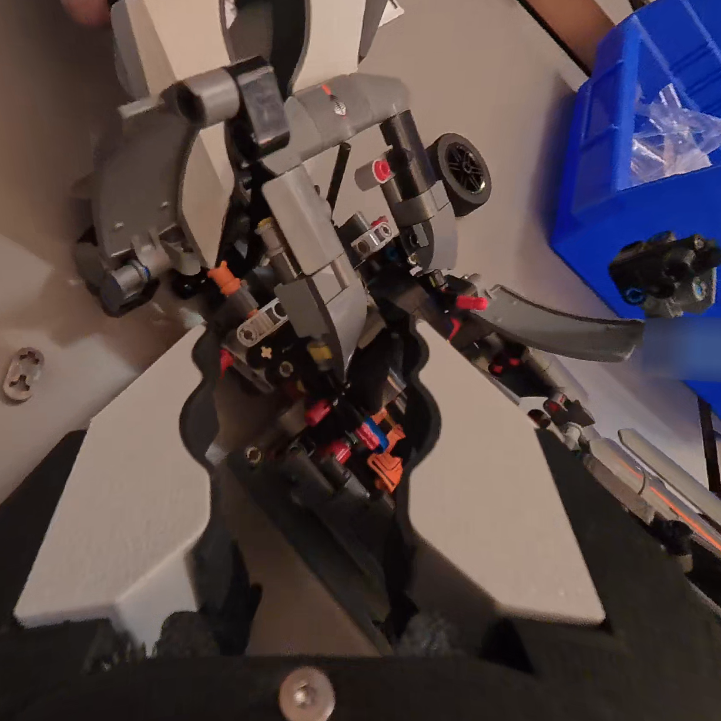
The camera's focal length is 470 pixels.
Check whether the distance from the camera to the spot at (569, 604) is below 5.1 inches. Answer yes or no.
yes
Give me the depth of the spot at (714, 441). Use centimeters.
40 centimeters
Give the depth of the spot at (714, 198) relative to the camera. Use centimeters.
26 centimeters
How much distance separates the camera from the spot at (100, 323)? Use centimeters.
14 centimeters
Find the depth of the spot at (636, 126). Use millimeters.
395 millimeters
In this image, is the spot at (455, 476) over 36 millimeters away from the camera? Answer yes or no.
yes
